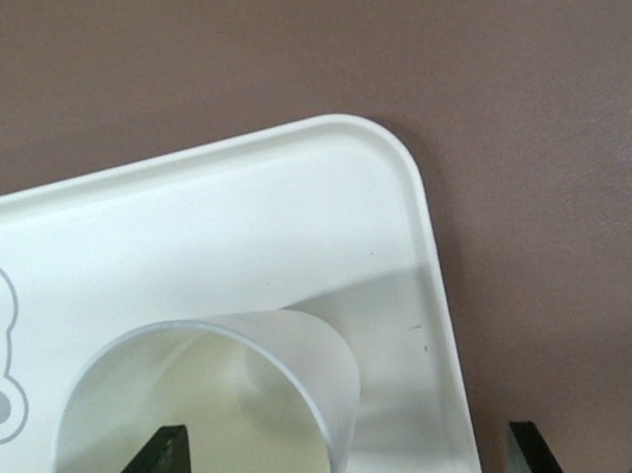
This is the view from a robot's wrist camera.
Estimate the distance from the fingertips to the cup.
~60 millimetres

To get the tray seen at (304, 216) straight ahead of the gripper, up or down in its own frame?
up

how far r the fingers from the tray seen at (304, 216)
~84 millimetres

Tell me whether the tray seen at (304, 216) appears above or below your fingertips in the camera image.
above

